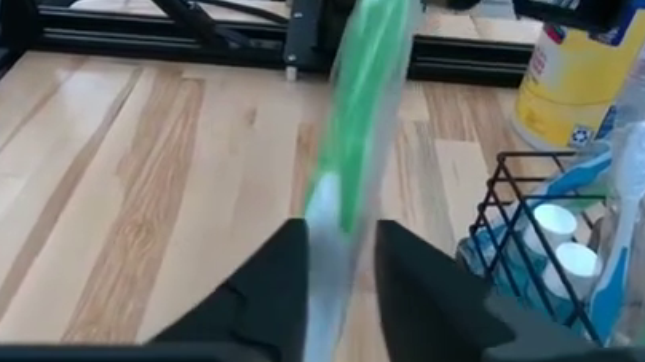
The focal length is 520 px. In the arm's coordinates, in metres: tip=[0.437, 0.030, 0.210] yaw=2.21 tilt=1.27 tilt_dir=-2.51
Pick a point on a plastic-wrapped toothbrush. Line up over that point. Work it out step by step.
Plastic-wrapped toothbrush: pixel (375, 47)
Where the gripper would land: (341, 239)
Error right in the picture ≈ 0.006 m
Error up in the picture ≈ 0.021 m
Picture right, in the arm's axes = (cos(yaw), sin(yaw)) = (cos(2.21), sin(2.21)) = (-0.597, 0.803)
Picture up, in the arm's axes = (-sin(yaw), cos(yaw)) = (-0.803, -0.597)
Move = error right × picture right + error up × picture up = 0.006 × (-0.597, 0.803) + 0.021 × (-0.803, -0.597) = (-0.020, -0.008) m
Goal = tip + move = (0.437, 0.030) + (-0.020, -0.008) = (0.417, 0.022) m
Length of the move = √((-0.020)² + (-0.008)²) = 0.022 m
Already lined up (within 0.02 m)? 0.022 ≥ 0.02, so no
